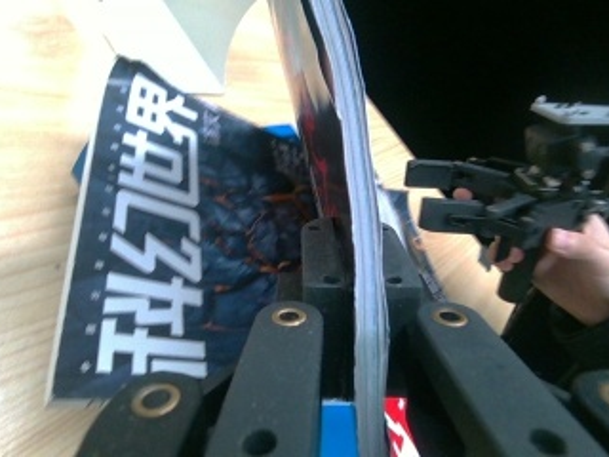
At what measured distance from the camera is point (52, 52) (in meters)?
0.28

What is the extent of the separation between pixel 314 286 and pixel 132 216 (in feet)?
0.43

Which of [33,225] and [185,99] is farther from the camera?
[185,99]

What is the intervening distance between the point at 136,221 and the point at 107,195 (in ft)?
0.06

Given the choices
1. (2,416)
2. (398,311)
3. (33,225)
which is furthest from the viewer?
(33,225)

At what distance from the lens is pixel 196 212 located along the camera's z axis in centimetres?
21.0

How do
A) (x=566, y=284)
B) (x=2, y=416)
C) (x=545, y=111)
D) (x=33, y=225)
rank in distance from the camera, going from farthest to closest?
(x=566, y=284), (x=545, y=111), (x=33, y=225), (x=2, y=416)

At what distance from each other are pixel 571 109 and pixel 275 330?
1.050 ft

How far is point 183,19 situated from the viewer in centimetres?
38.6

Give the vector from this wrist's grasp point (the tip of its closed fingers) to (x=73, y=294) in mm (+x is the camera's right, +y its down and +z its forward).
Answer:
(-93, 16, 34)

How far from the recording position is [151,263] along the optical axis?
176mm

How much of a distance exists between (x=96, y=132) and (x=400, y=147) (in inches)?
17.82

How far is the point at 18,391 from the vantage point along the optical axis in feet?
0.56

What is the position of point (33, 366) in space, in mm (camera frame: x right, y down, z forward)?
(-118, 60, 178)

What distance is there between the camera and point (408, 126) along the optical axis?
1199mm

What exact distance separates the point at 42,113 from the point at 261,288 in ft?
0.58

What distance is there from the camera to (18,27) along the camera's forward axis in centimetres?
27.3

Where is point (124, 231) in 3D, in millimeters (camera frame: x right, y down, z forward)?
(-77, 1, 177)

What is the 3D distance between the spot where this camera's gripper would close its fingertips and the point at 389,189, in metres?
0.35

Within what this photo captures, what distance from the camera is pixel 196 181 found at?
223 millimetres

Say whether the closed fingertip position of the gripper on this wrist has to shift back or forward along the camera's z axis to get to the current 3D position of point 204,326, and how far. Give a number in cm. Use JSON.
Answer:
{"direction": "forward", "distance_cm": 6.4}

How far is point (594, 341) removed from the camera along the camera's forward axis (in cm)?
34.2

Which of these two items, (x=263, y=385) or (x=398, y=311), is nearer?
(x=263, y=385)

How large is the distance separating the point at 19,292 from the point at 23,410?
0.05 m

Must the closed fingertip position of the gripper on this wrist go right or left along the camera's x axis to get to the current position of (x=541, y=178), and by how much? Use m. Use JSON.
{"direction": "right", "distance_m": 0.173}

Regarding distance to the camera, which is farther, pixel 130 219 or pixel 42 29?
pixel 42 29

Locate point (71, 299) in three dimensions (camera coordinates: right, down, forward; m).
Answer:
(-0.083, 0.025, 0.146)
